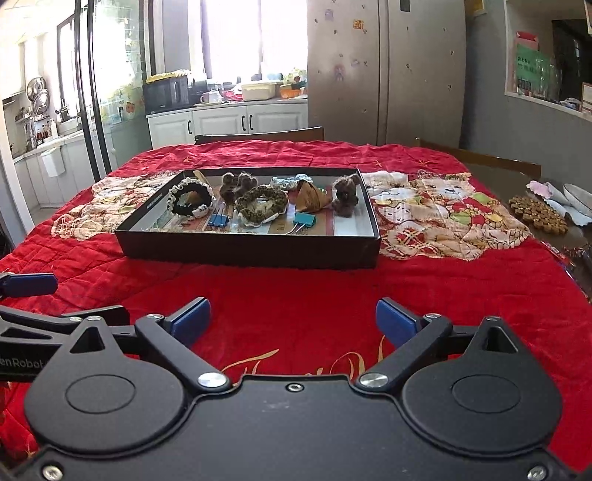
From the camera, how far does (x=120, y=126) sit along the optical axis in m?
1.783

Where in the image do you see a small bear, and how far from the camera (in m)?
(346,194), 0.381 m

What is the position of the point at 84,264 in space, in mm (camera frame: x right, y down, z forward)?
(-298, 44, 305)

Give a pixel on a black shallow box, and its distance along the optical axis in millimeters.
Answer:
(252, 252), 292 millimeters

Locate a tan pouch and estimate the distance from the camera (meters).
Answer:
(309,196), 0.376 meters

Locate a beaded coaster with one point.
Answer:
(538, 215)

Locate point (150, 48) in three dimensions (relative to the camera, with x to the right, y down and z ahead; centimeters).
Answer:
(-132.7, -170.3, 186.3)

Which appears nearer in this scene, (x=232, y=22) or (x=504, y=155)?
(x=504, y=155)

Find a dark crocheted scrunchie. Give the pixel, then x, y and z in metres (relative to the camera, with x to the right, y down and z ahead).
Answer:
(192, 200), at (-0.155, -0.050, 0.400)

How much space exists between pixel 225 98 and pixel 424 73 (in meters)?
1.473

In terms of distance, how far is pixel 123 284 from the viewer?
27.4 cm

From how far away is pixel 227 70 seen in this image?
6.940 feet

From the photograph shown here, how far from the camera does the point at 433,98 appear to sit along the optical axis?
1279 millimetres

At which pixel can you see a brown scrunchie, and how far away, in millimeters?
(263, 204), 390 millimeters

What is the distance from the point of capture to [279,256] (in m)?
0.290

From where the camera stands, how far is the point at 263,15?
70.99 inches

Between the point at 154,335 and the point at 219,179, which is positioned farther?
the point at 219,179

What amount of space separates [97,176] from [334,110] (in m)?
1.730

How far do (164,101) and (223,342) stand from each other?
7.460 ft

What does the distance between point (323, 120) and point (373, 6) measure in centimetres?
74.8

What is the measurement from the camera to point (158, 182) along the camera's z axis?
21.56 inches

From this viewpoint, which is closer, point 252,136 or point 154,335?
point 154,335

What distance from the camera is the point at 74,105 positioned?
234.4cm
